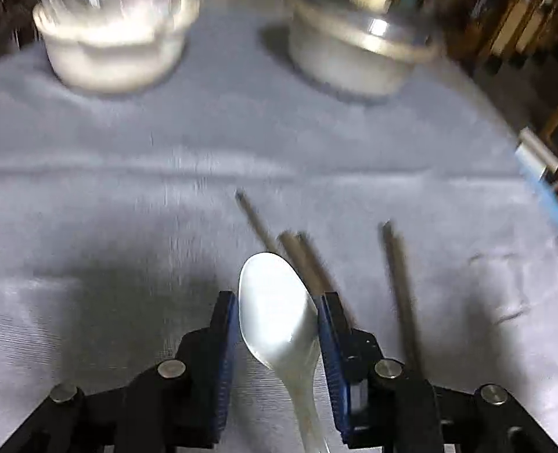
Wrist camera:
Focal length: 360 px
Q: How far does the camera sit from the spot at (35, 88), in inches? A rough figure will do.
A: Somewhere near 12 inches.
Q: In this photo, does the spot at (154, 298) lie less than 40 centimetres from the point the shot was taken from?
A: yes
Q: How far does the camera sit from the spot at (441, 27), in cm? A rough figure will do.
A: I'd say 352 centimetres.
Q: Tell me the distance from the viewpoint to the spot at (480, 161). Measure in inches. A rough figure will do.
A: Roughly 17 inches from the viewpoint.
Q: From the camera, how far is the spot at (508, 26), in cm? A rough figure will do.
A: The depth is 226 centimetres.
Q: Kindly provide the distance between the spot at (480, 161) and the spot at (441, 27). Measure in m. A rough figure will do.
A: Best guess: 4.22 metres.
